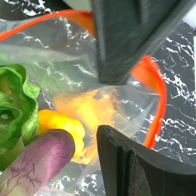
Q1. How far off is pixel (128,63) from whoever took this picture, in centimetres? Just the number.
A1. 11.7

Q2. Range to pixel (127,194), in centimetres? Just the number.
A2. 9.5

Q3. Need the closer of pixel (174,6) and pixel (192,19) to the camera.
A3. pixel (174,6)

